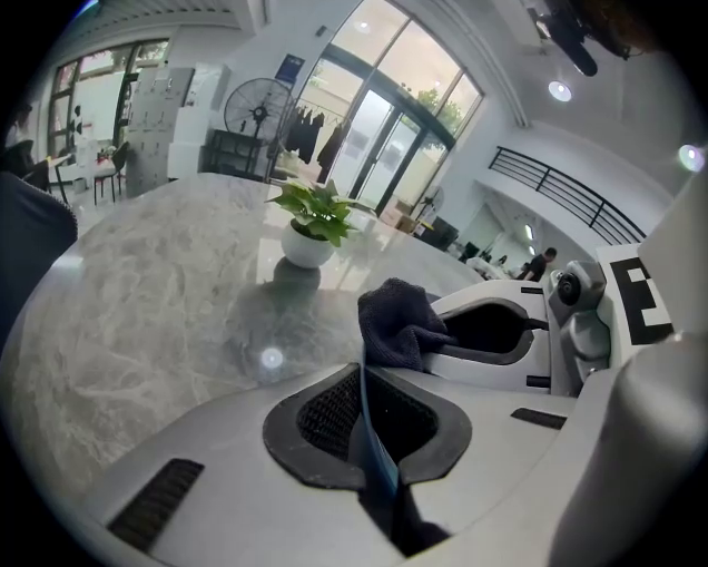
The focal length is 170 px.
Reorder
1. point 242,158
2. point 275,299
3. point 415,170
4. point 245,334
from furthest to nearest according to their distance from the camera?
point 415,170, point 242,158, point 275,299, point 245,334

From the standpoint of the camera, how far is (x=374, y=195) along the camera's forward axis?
3.601 m

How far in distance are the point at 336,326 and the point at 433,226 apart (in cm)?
449.4

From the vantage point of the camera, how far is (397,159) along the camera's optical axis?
3115 millimetres

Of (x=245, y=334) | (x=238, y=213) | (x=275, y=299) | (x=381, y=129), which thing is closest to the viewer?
(x=245, y=334)

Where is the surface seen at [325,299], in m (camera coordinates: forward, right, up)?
(0.172, -0.029, -0.016)

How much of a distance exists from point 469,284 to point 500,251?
20.927 ft

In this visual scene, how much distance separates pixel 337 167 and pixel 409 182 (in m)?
1.758

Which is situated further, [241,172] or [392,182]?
[392,182]

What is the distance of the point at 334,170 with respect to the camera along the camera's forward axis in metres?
2.981

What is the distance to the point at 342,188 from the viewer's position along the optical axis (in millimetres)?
3313

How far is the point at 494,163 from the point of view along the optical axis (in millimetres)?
3191

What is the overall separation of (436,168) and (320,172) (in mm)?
2884

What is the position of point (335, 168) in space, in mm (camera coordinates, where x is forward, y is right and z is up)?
(2953, -374, 2274)

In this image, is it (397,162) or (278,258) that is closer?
(278,258)

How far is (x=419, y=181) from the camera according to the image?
3621 mm

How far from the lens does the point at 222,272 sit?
0.134m

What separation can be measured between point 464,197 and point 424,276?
5.336 meters

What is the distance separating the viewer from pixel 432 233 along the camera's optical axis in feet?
12.347

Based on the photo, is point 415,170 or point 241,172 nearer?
point 241,172

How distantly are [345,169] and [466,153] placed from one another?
3083 mm

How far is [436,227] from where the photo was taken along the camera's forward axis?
150.71 inches

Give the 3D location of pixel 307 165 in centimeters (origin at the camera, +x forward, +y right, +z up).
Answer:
(278.7, -89.6, 225.9)
